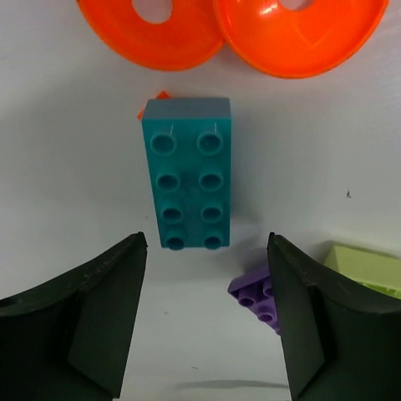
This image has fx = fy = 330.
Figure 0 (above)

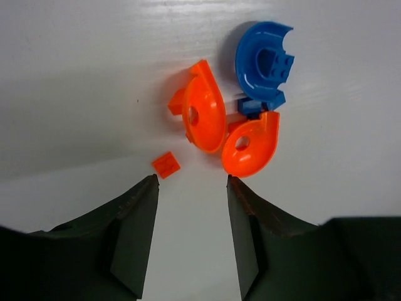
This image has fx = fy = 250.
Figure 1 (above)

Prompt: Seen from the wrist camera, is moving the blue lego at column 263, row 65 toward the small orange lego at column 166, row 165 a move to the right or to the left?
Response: left

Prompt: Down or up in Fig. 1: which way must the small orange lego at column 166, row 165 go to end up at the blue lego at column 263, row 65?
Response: up

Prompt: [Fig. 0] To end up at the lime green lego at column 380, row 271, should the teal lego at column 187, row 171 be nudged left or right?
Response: right

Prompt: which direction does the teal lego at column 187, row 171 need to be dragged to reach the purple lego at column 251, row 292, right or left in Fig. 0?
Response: right

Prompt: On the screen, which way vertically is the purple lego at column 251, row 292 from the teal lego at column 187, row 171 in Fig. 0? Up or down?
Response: down

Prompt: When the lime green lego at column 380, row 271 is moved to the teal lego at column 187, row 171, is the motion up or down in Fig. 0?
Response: up

